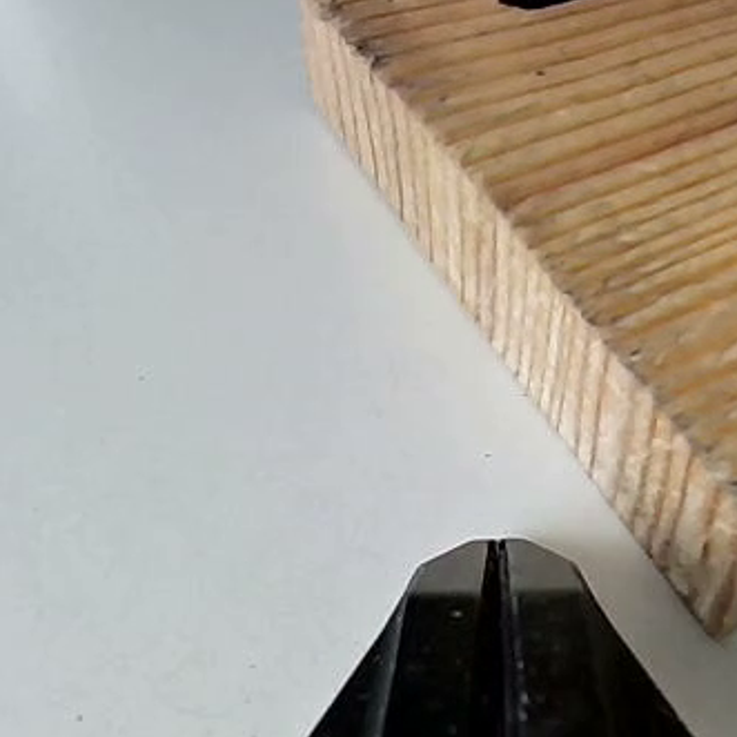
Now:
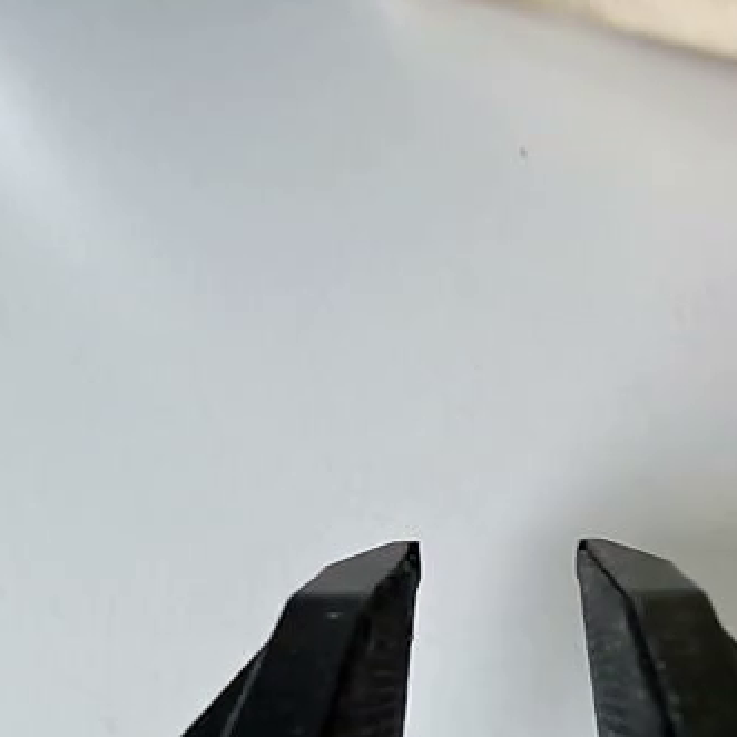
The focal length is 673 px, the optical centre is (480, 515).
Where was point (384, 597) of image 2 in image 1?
on the gripper
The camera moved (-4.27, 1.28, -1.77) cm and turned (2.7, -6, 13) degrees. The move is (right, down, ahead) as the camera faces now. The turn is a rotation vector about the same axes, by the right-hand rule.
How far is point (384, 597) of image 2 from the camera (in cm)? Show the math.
Same point in image 1: it moves with the camera, so can't triangulate
Depth ≈ 7.4 cm
